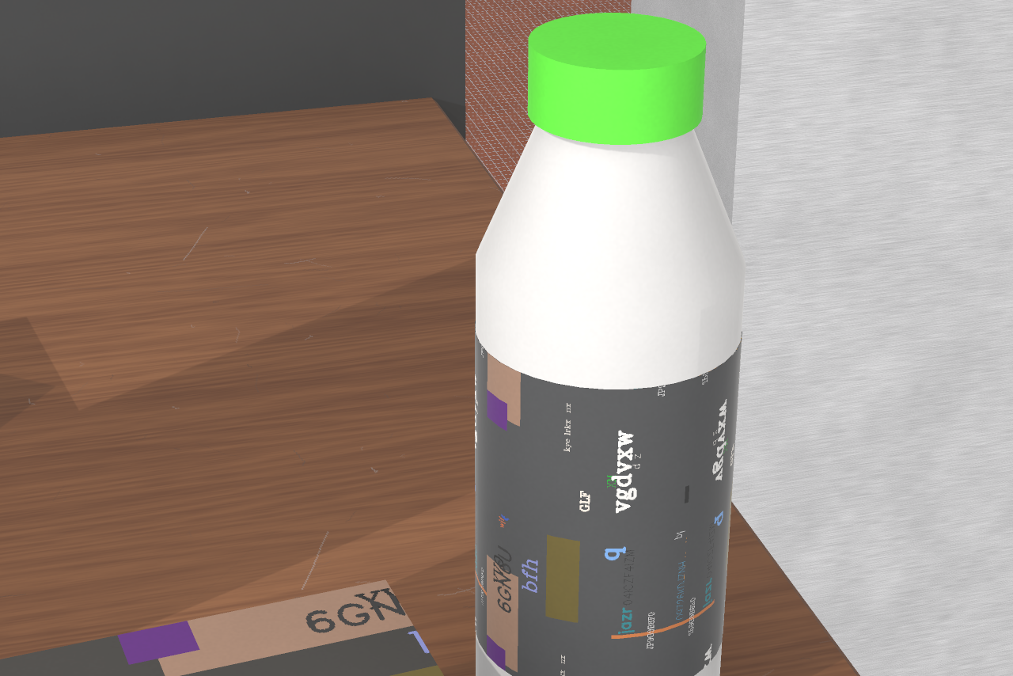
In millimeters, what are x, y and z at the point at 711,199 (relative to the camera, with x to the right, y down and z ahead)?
(35, -24, 358)

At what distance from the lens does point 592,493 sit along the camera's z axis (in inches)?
14.34

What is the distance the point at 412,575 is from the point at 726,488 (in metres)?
0.09

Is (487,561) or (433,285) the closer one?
(487,561)

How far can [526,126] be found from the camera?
2.77 m

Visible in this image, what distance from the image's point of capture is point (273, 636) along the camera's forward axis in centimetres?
37.0

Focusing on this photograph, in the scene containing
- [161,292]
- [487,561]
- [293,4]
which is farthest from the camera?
[293,4]

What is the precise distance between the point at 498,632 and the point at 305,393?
146 millimetres

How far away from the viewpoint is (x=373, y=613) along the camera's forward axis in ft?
1.24

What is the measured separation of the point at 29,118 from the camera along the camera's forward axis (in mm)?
675

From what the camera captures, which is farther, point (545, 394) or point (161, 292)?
point (161, 292)

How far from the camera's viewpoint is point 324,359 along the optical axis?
537mm

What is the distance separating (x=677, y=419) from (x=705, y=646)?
0.175ft

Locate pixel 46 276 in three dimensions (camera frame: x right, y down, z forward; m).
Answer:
(-0.128, -0.017, 0.581)

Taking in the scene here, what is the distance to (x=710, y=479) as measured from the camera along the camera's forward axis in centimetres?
37.2

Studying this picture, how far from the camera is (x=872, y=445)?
4.873ft

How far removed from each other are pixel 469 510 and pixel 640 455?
11.6cm

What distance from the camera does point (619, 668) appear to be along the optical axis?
381mm

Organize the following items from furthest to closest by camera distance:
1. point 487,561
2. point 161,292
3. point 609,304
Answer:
point 161,292
point 487,561
point 609,304

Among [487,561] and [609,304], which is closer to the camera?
[609,304]

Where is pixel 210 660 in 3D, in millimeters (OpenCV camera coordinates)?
(-52, 56, 364)

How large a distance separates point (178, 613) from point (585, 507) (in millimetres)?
110

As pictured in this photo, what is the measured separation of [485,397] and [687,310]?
0.139 ft
